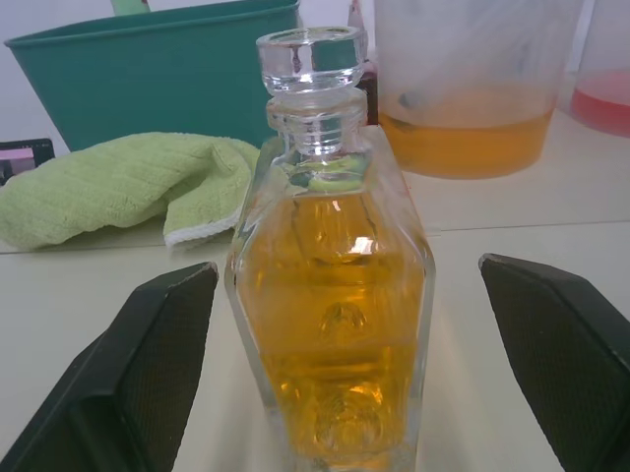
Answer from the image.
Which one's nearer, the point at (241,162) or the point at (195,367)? the point at (195,367)
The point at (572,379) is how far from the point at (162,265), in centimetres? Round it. 27 cm
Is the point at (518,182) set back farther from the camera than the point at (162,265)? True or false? true
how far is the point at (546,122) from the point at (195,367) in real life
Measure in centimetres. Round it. 38 cm
